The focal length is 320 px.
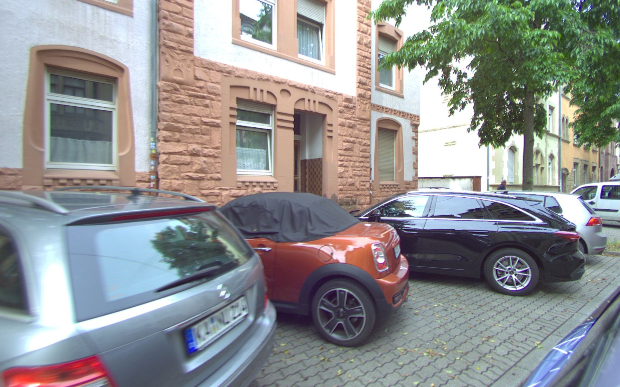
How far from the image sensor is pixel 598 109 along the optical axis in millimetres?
18883

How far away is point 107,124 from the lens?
700 cm

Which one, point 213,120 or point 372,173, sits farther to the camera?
point 372,173

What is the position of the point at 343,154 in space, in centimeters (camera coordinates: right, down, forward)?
(120, -110, 1032)

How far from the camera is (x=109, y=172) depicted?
22.0 feet

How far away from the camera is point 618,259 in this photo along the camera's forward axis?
6.81 metres

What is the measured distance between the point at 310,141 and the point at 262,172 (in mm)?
2604

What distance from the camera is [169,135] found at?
7073 millimetres

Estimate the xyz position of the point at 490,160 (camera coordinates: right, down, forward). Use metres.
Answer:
(10.70, -1.65, 18.59)

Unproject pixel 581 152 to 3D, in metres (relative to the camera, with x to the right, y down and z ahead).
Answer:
(24.43, -3.20, 28.40)

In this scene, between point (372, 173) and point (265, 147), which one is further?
point (372, 173)

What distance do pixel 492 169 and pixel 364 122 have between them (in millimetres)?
11750

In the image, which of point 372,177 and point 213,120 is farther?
point 372,177

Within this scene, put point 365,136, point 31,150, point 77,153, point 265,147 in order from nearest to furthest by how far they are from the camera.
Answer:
point 31,150 → point 77,153 → point 265,147 → point 365,136

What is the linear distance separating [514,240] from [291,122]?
7.66 metres

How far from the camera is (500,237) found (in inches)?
181

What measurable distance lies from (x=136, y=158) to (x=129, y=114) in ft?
2.90

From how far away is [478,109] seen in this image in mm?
10014

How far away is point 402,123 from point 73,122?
1154 centimetres

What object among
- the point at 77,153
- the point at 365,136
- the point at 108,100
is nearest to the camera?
the point at 77,153

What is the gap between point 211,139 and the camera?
7675mm

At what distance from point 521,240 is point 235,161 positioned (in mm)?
6139

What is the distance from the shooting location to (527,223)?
15.3 ft
